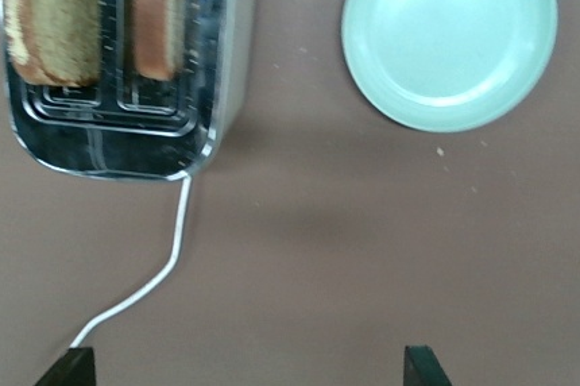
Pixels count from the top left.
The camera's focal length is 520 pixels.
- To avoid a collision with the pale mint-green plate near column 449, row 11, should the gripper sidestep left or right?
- left
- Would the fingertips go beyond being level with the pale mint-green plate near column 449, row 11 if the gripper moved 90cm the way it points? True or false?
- true
